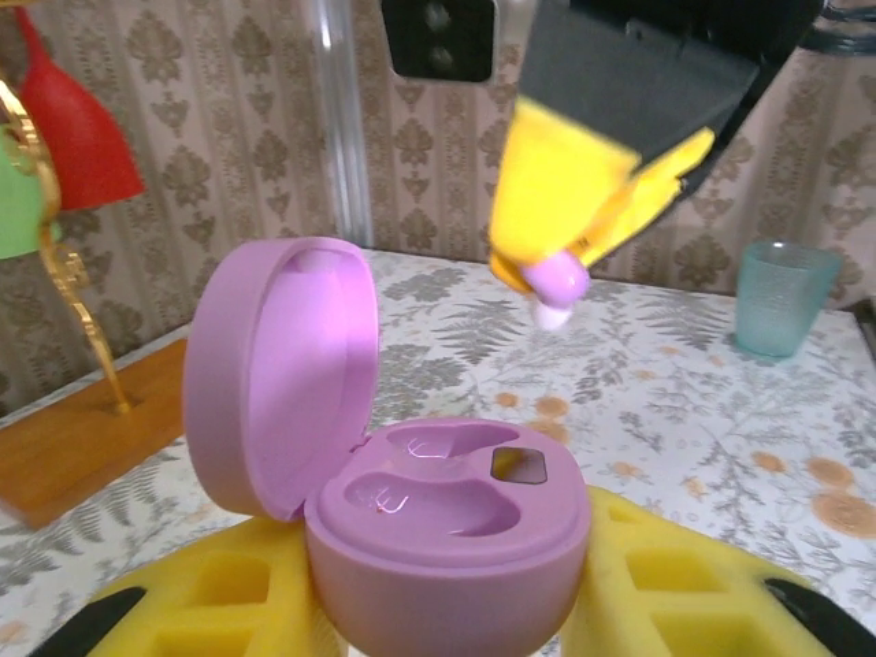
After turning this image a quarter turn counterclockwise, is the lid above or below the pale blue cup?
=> below
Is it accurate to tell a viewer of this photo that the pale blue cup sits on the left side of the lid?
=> no
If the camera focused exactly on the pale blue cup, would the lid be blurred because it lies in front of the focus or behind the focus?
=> in front of the focus
